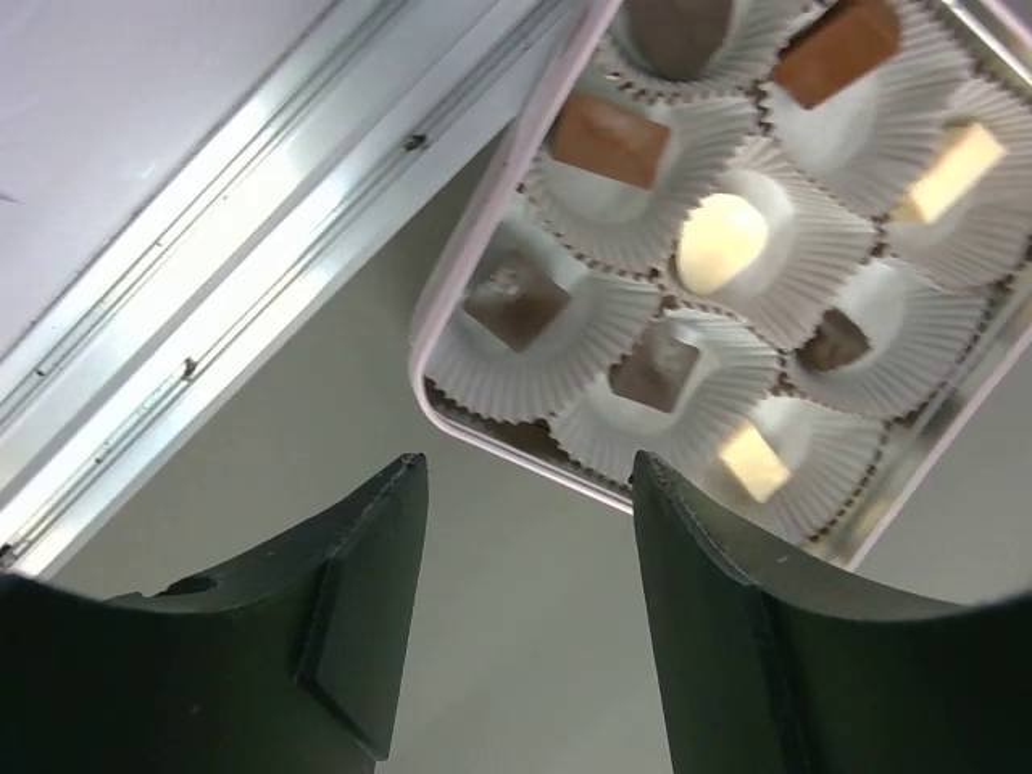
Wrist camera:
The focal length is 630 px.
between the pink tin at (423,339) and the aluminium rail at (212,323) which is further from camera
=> The aluminium rail, by depth.
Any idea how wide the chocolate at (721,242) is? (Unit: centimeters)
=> The chocolate at (721,242): about 3.4 centimeters.
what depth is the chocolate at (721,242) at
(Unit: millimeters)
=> 216 millimeters, roughly.
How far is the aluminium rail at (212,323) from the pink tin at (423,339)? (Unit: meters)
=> I get 0.098 meters.
